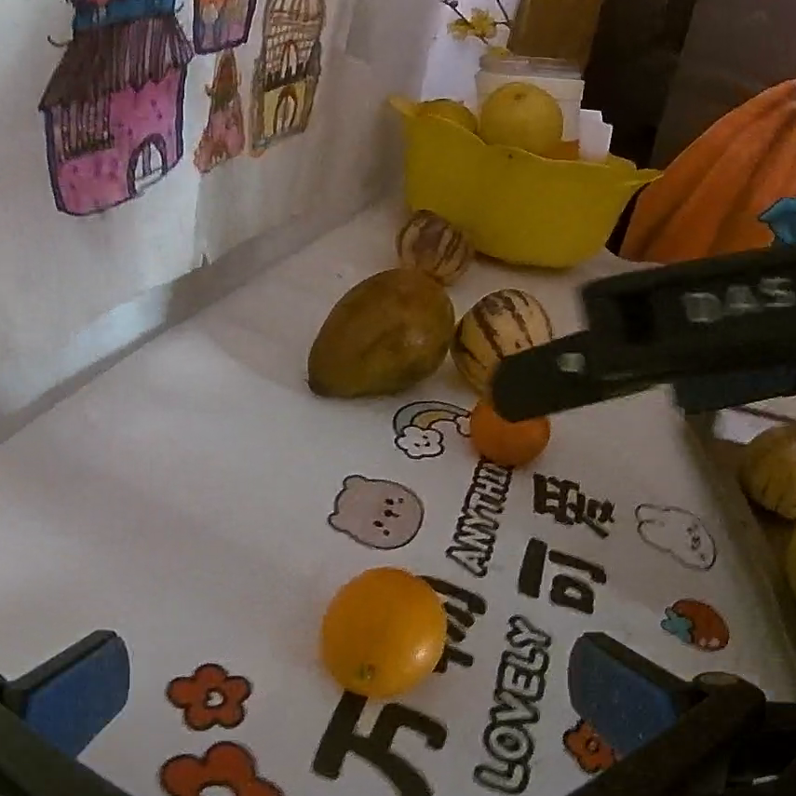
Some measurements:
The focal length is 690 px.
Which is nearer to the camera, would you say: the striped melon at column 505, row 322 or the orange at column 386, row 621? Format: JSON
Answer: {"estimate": "orange"}
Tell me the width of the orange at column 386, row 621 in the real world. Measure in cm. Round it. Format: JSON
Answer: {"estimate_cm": 3}
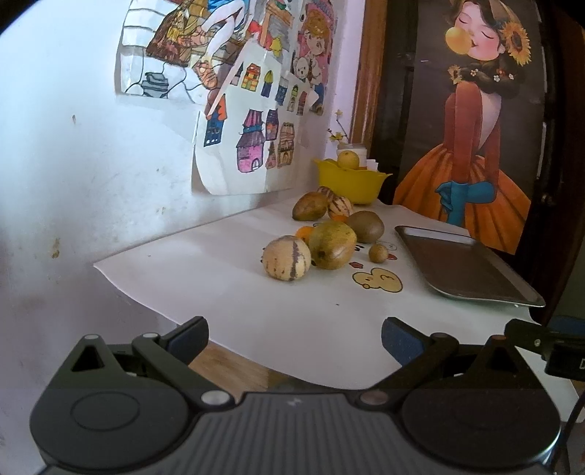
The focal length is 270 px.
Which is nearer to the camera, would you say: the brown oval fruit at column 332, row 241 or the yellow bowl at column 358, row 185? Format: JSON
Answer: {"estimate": "brown oval fruit"}
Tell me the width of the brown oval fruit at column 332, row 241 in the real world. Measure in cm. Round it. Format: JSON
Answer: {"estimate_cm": 5}
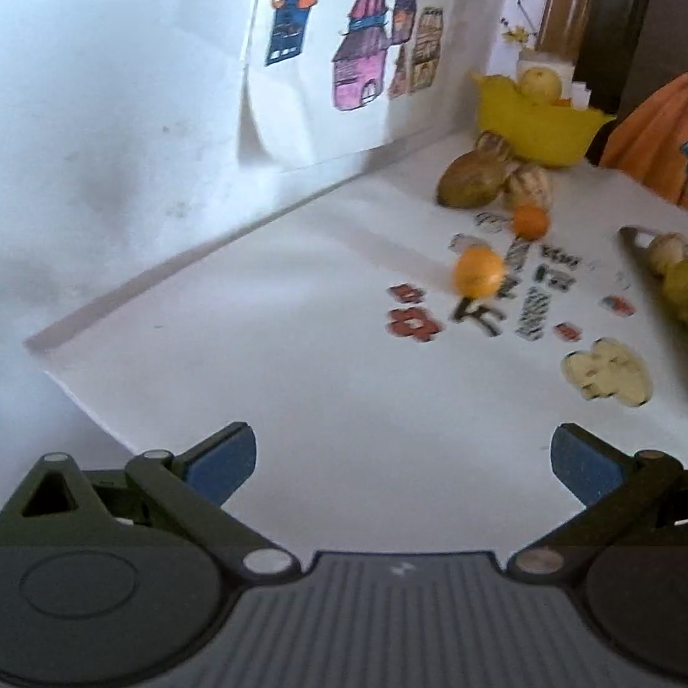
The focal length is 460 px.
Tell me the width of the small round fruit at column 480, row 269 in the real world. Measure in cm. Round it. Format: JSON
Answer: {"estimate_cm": 3}
